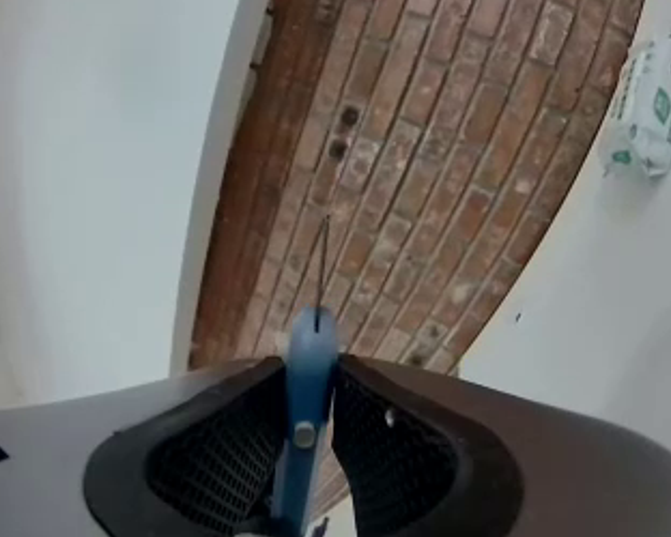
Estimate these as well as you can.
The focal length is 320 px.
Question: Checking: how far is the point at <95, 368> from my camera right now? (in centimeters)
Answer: About 113.6 cm.

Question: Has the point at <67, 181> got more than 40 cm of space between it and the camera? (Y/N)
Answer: Y

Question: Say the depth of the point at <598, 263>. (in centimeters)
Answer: Roughly 37.4 cm.

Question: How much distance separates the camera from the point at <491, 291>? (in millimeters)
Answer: It's about 648 mm away.

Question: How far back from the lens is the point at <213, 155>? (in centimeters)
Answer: Around 59.7 cm.

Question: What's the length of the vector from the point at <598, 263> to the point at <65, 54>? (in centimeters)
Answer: Somewhere around 119.2 cm.

